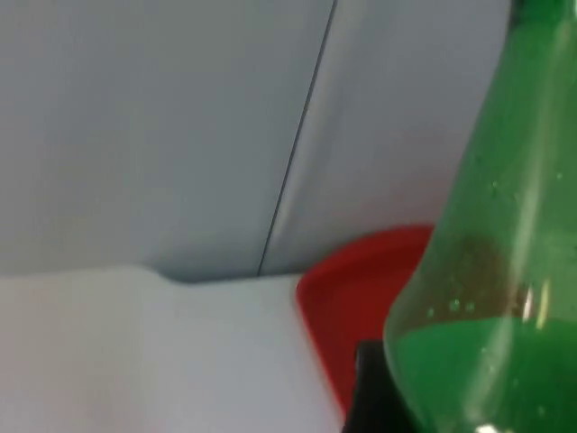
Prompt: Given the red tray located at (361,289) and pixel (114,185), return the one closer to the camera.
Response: pixel (114,185)

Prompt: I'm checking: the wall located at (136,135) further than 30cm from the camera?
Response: yes

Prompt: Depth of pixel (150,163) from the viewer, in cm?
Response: approx. 43.1cm

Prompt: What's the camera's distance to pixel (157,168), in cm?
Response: approx. 43.6cm

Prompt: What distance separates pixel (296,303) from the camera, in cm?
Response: approx. 54.4cm

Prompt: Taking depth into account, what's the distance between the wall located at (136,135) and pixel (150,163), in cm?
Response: approx. 3.3cm

